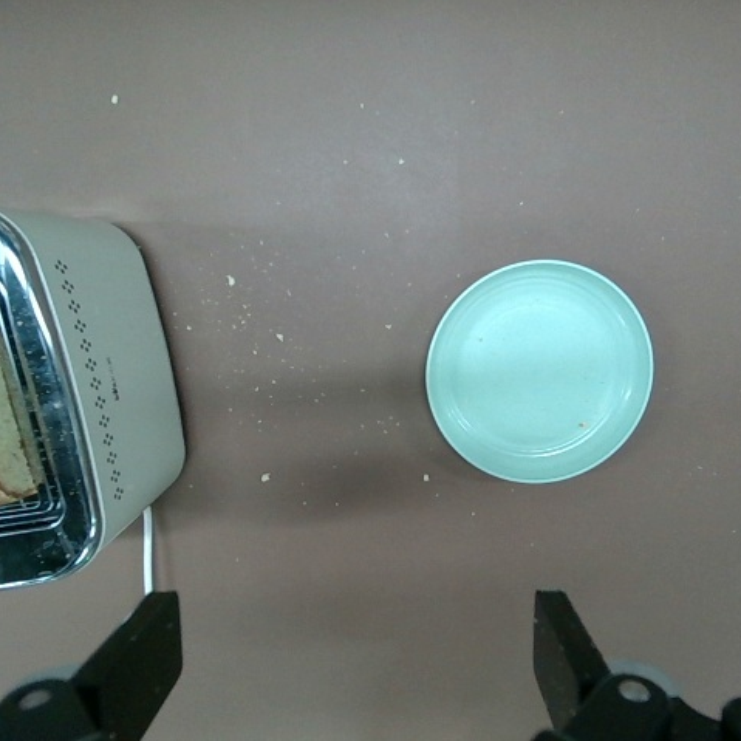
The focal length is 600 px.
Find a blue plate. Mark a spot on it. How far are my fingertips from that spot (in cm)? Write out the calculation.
Where the fingertips would meet: at (360, 603), depth ≈ 16.4 cm
Blue plate: at (542, 358), depth ≈ 53.7 cm
Forward = object depth - fingertip depth = 53.7 - 16.4 = 37.3 cm
Right of the fingertips ≈ 13.9 cm
Down from the fingertips ≈ -7.9 cm
Straight-line distance = sqrt(forward^2 + right^2 + down^2) = sqrt(37.3^2 + 13.9^2 + (-7.9)^2) = 40.6 cm
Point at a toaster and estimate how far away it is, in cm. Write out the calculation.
Pixel: (61, 283)
Edge pixels: (41, 214), (41, 582)
Size in the image = 582 - 214 = 368 px
True size ≈ 24.4 cm
Depth = focal length * true size / size in the image = 600 * 24.4 / 368 = 39.8 cm
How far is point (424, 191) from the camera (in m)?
0.516
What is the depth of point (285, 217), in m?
0.520
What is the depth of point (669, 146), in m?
0.507
